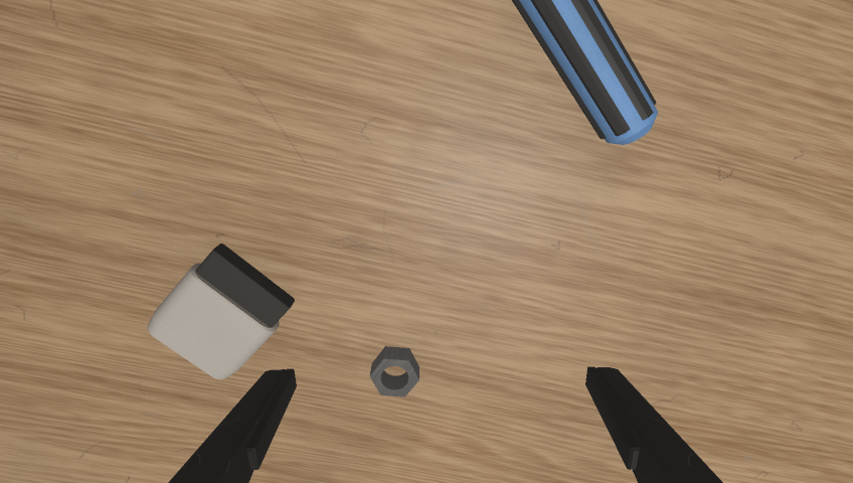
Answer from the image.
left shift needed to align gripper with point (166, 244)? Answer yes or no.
yes

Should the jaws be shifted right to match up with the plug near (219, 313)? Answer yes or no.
no

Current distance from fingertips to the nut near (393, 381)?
8.1 centimeters

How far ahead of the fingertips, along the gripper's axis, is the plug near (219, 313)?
5.3 centimeters

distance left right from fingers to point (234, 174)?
6.7 centimeters left

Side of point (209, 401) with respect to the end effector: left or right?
left

